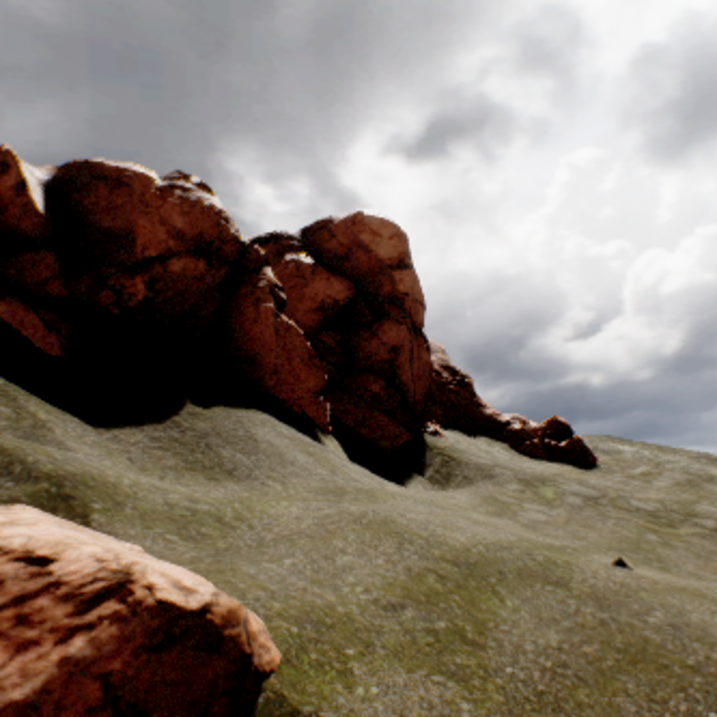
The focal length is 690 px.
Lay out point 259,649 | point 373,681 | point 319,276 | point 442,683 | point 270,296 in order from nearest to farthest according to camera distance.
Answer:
point 259,649 → point 373,681 → point 442,683 → point 270,296 → point 319,276

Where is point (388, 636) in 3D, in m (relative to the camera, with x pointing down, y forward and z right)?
(2.48, 6.01, 0.27)

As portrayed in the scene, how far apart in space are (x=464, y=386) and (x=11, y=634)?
2377 cm

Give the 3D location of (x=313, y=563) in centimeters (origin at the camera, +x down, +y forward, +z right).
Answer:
(219, 726, -47)

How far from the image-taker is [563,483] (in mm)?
19555

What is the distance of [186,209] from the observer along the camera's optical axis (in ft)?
49.0

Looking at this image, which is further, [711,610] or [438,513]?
[438,513]

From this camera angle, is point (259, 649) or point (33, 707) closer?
point (33, 707)

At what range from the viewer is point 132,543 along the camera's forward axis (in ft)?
22.7

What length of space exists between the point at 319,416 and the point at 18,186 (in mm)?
7729

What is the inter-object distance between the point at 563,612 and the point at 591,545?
677 cm

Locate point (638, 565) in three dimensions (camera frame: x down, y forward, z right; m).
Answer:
(4.04, 13.01, 5.45)

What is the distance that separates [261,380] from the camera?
604 inches

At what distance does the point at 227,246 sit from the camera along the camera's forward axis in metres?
15.4

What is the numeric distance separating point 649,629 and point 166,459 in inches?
270

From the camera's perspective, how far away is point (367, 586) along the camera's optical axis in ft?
22.8

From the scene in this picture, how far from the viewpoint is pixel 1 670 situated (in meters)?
4.15

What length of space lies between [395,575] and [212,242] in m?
9.76

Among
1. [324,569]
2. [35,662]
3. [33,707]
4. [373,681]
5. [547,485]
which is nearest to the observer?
[33,707]

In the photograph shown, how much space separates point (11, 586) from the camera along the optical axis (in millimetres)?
4788

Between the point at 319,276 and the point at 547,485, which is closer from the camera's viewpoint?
the point at 547,485

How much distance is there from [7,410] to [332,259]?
669 inches

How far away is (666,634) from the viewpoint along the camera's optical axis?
7475mm
